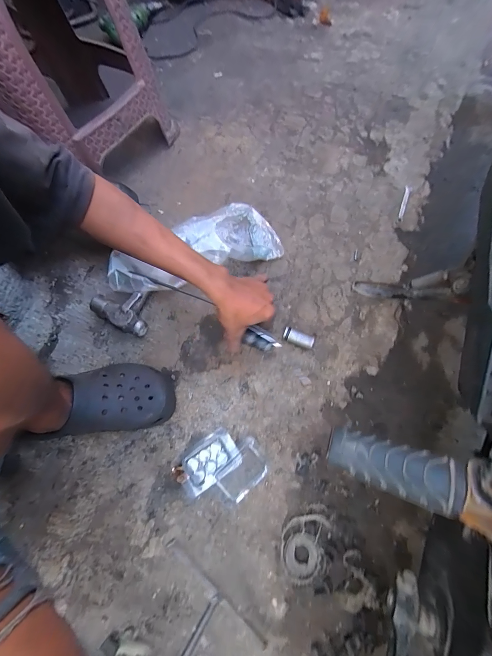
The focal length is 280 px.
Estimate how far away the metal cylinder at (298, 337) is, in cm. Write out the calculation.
Edges: (283, 333), (314, 345)
Actual size ≈ 6.4 cm
Size in the image = √((314 - 283)² + (345 - 333)²) = 33 px
Depth = focal length × actual size / size in the image = 280 × 6.4 / 33 = 54.3 cm
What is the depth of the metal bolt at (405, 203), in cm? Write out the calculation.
Edges: (409, 186), (399, 222)
Actual size ≈ 8.4 cm
Size in the image = √((409 - 399)² + (222 - 186)²) = 37 px
Depth = focal length × actual size / size in the image = 280 × 8.4 / 37 = 63.6 cm
